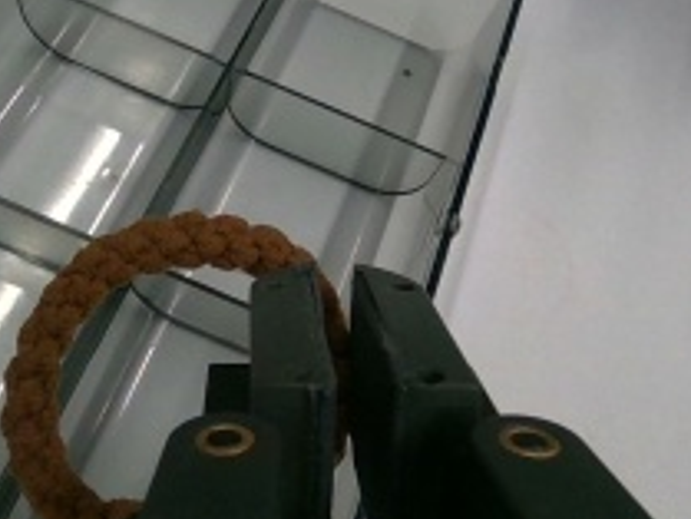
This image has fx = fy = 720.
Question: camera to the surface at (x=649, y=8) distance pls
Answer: I'd estimate 27.5 cm.

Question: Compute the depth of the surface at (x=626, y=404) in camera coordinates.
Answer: It's 20.2 cm away.

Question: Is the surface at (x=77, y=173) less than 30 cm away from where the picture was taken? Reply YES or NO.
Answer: YES

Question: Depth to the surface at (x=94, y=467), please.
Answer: Somewhere near 15.5 cm.

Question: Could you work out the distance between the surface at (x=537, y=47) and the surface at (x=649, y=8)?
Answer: Best guess: 5.5 cm.

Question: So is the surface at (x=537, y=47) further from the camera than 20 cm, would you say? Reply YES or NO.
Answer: YES

